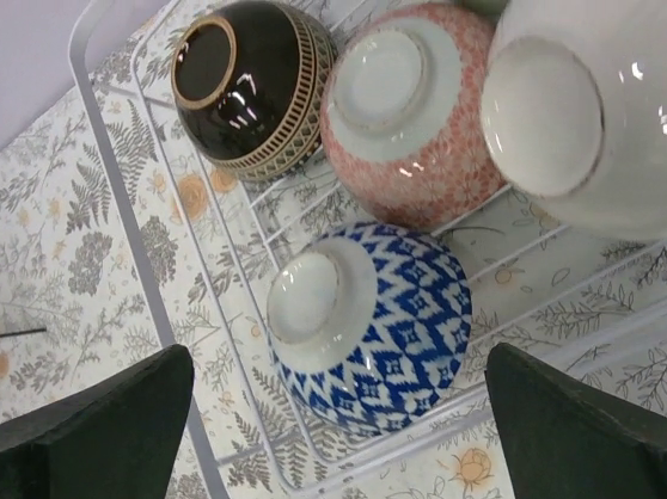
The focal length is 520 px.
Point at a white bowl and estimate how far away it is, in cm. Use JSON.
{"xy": [662, 110], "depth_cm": 14.2}
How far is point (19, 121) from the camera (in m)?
0.548
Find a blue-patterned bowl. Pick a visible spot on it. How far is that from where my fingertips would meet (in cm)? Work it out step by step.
Where the fingertips would meet: pixel (339, 356), depth ≈ 14.9 cm
Blue-patterned bowl: pixel (369, 293), depth ≈ 23.1 cm
Ahead = object depth − fingertip depth = 23.1 − 14.9 = 8.2 cm
Right of the fingertips ≈ 1.3 cm
Down from the fingertips ≈ -1.8 cm
Total distance = √(ahead² + right² + down²) = √(8.2² + 1.3² + (-1.8)²) = 8.5 cm
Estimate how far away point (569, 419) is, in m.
0.096
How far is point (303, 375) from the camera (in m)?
0.246
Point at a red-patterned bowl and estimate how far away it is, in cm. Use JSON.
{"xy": [402, 96], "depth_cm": 22.9}
